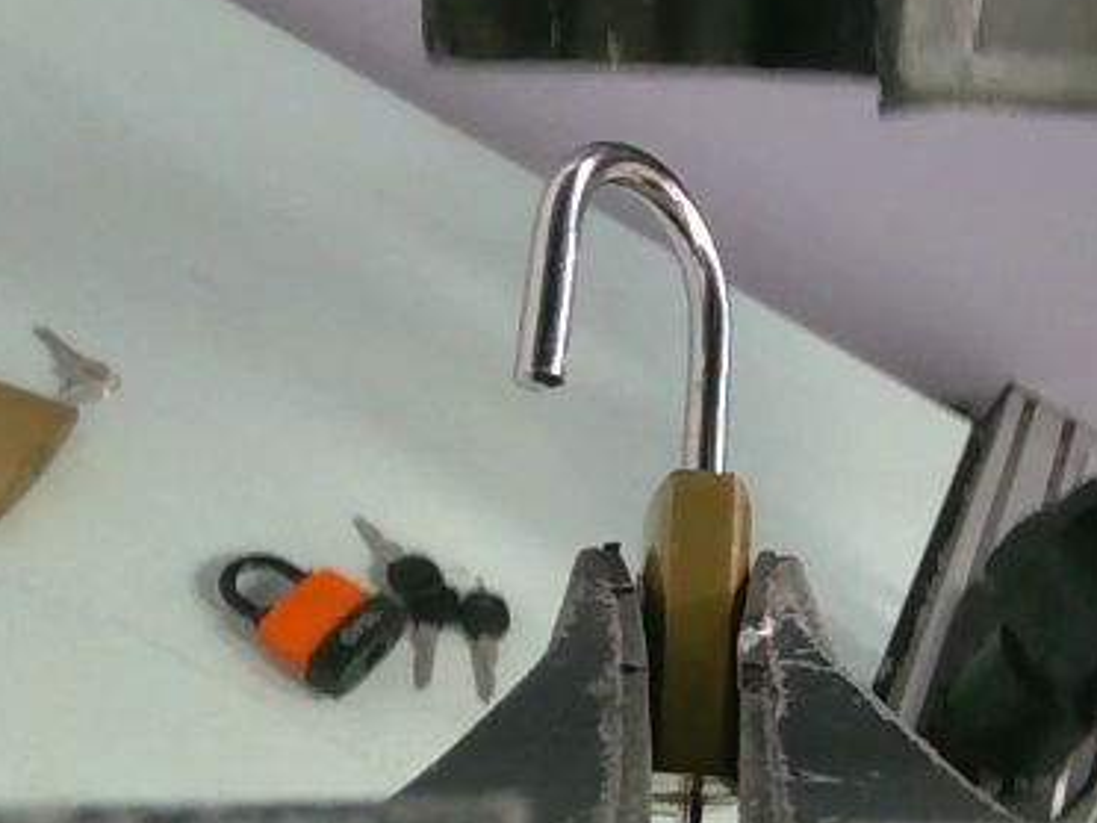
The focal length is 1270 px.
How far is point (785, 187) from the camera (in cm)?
83.4
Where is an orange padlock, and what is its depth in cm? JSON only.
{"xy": [325, 629], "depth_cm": 49.6}
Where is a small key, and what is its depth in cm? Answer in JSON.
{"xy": [482, 609], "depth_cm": 54.6}
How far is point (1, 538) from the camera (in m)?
0.493
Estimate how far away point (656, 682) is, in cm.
10.2
